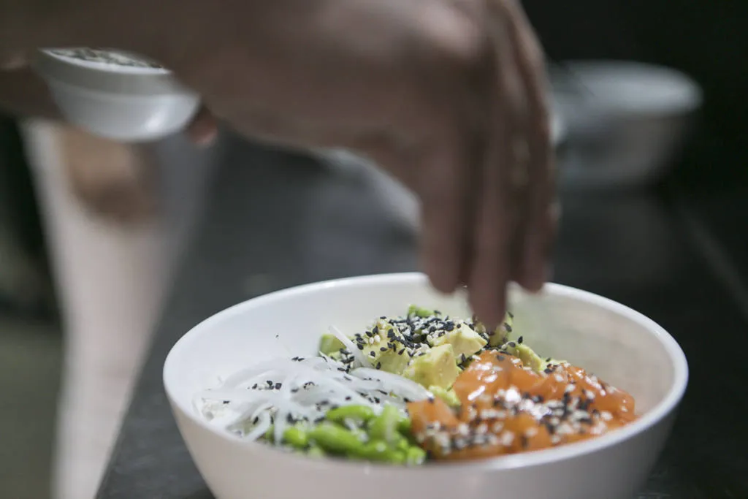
Prompt: How long is the shredded white radish at pixel (298,394) from one end to the other (inches)? Round it. Spell it out.
Response: three inches

Prompt: What is the maximum extent of the small white bowl at pixel (117,96) (inches)? Round it. Spell it out.
Response: three inches

